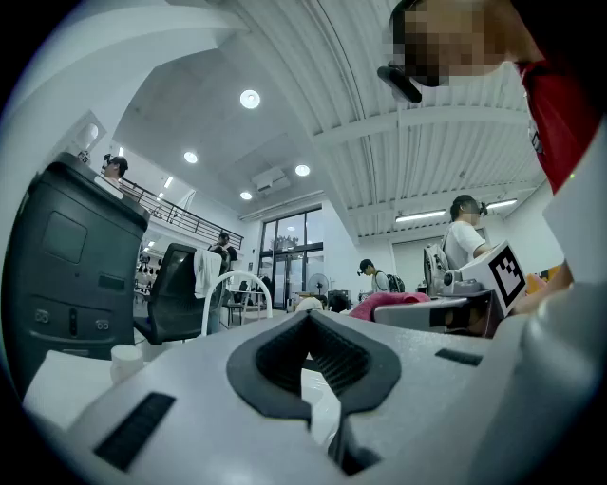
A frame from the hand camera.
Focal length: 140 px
For the spot at (251, 139) and the spot at (209, 163), which is farther from the camera?
spot at (209, 163)

In the actual world, the spot at (209, 163) is how far from the spot at (329, 135) in cm? Just the number.
481

What is the depth value of the spot at (326, 282) in cm? Just the number.
448

What's the distance from my viewpoint to the spot at (329, 135) in cm? Just the number.
154

